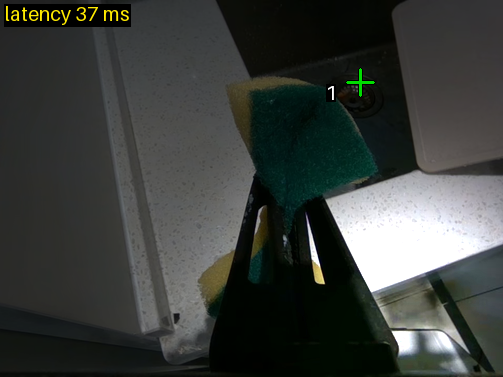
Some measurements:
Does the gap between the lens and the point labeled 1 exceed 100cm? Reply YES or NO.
NO
